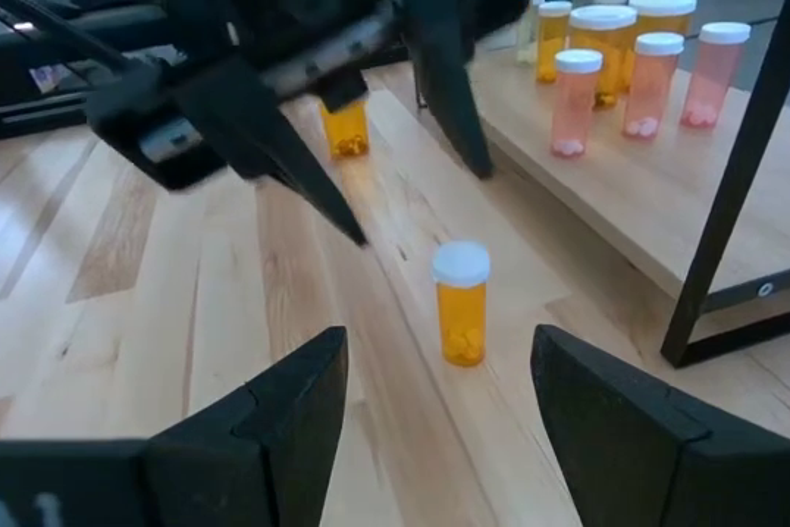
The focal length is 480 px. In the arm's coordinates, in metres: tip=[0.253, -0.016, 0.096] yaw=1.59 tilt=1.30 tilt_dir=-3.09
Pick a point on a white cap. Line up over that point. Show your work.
White cap: pixel (461, 264)
Where the gripper would land: below the picture
Offset right in the picture ≈ 0.012 m
Offset up in the picture ≈ 0.096 m
Picture right, in the arm's axes = (cos(yaw), sin(yaw)) = (cos(1.59), sin(1.59)) = (-0.019, 1.000)
Picture up, in the arm's axes = (-sin(yaw), cos(yaw)) = (-1.000, -0.019)
Move = offset right · picture right + offset up · picture up = 0.012 · (-0.019, 1.000) + 0.096 · (-1.000, -0.019) = (-0.096, 0.010) m
Target = tip + move = (0.253, -0.016) + (-0.096, 0.010) = (0.157, -0.006) m
Length of the move = √((-0.096)² + 0.010²) = 0.097 m
Lined up before the move (within 0.02 m)? 0.097 ≥ 0.02, so no
